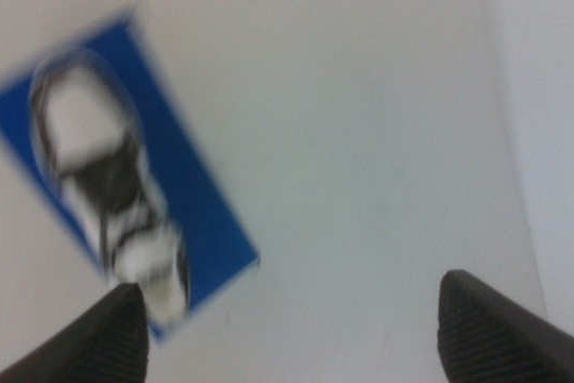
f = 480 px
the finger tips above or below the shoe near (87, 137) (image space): below
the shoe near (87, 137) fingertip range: 18.8 centimeters
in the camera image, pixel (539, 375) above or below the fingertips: below
